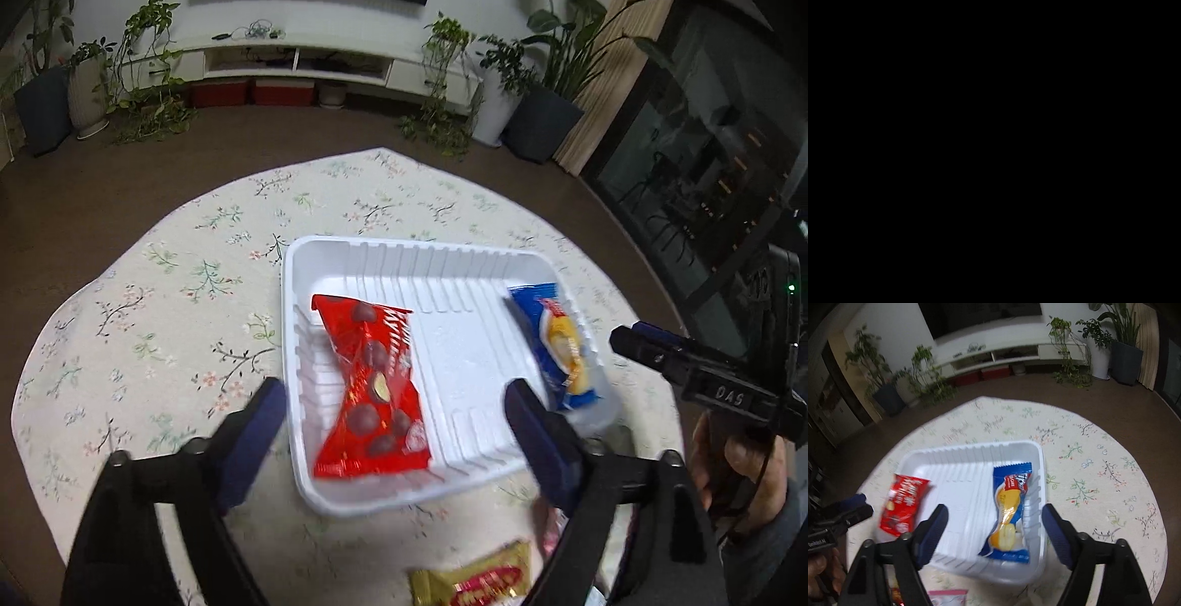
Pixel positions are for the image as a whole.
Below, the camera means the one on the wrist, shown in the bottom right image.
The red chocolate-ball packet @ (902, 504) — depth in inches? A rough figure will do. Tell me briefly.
Estimated at 8 inches.
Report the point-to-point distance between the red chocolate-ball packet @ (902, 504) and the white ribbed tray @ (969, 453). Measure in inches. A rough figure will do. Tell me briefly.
Around 6 inches.
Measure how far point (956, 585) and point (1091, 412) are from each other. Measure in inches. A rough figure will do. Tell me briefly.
Approximately 50 inches.
